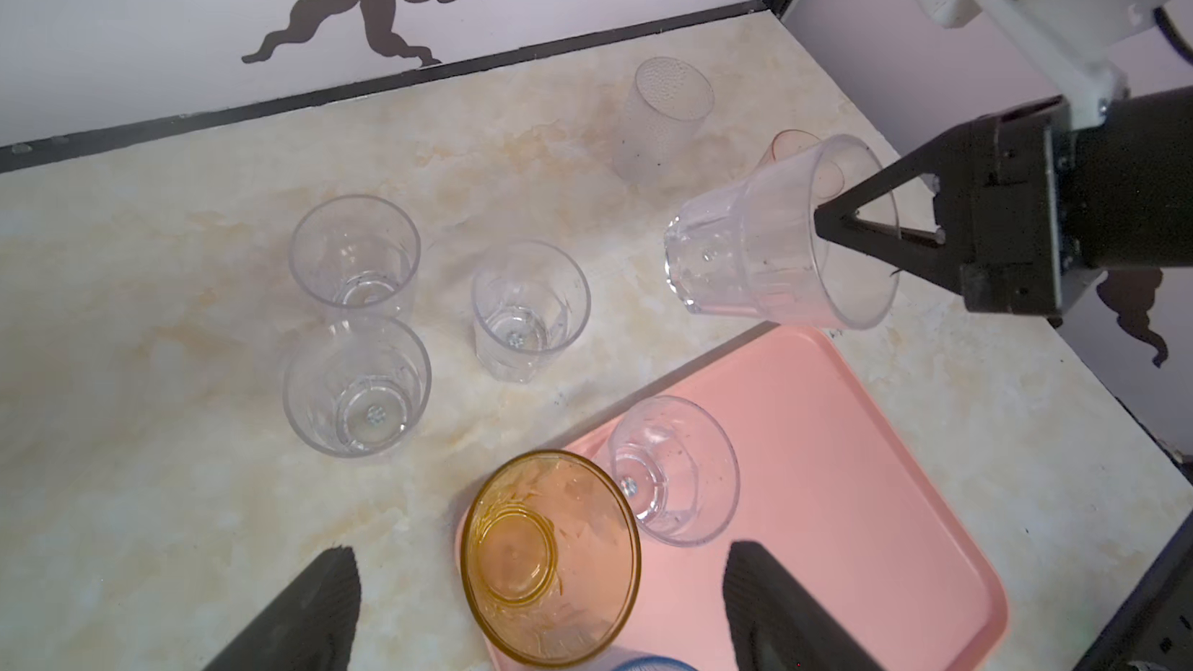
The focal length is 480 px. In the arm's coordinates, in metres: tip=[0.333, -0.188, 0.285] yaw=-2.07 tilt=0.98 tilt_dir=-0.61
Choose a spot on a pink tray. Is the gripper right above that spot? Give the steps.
Pink tray: pixel (841, 507)
Going straight down, the gripper lands at: (483, 585)
Gap right in the picture ≈ 0.302 m
Gap up in the picture ≈ 0.052 m
Picture right, in the arm's axes = (cos(yaw), sin(yaw)) = (cos(-2.07), sin(-2.07)) = (-0.479, -0.878)
Picture up, in the arm's axes = (-sin(yaw), cos(yaw)) = (0.878, -0.479)
Move = gap right * picture right + gap up * picture up = 0.302 * (-0.479, -0.878) + 0.052 * (0.878, -0.479) = (-0.099, -0.290) m
Target = tip + move = (0.333, -0.188) + (-0.099, -0.290) = (0.234, -0.478) m
Length of the move = sqrt((-0.099)^2 + (-0.290)^2) = 0.306 m
Lined up (within 0.02 m)? 0.306 >= 0.02, so no
